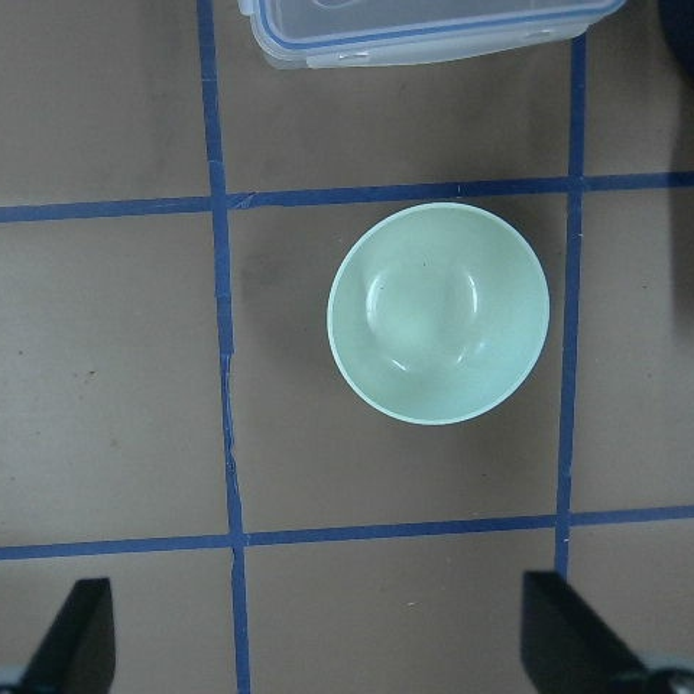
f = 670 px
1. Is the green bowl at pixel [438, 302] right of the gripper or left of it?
Right
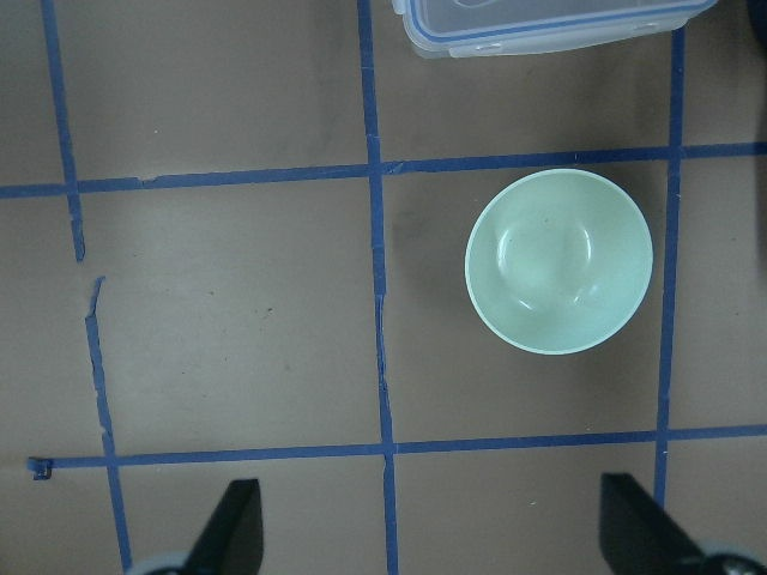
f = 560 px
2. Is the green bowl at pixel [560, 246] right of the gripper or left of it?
Right
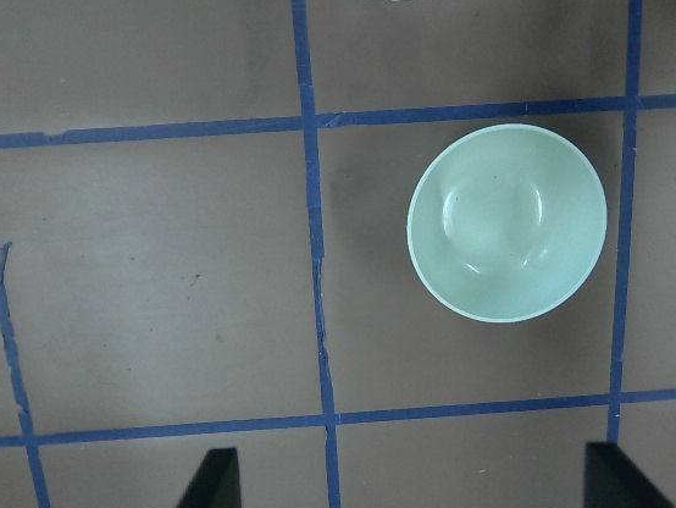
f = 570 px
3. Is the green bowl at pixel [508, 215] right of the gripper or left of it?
Right
